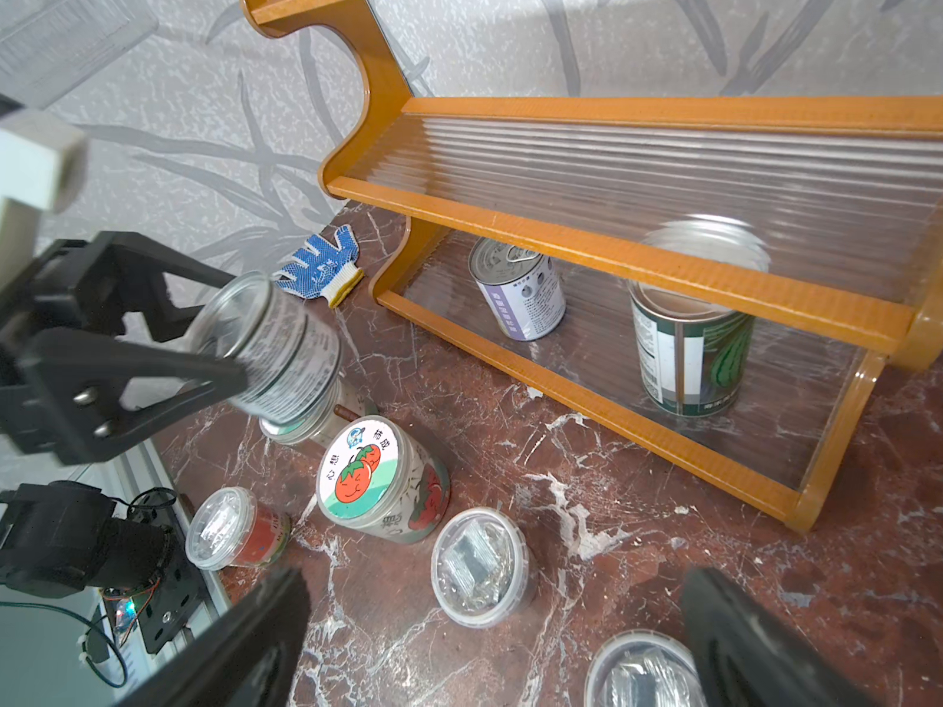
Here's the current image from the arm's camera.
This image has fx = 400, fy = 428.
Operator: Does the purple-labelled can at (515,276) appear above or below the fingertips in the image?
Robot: Above.
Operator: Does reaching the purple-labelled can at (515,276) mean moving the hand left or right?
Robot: right
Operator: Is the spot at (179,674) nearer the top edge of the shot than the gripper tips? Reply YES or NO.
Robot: NO.
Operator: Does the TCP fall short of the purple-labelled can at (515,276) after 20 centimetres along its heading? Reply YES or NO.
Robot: YES.
